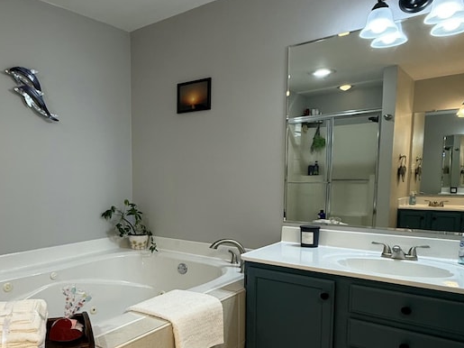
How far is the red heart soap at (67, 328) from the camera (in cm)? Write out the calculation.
Edge pixels: (49, 331), (83, 331)
Physical span: about 12.3 cm
Span in pixels = 83 - 49 = 34 px
Focal length: about 370 px
Depth = focal length * physical span / span in pixels = 370 * 12.3 / 34 = 133.9 cm
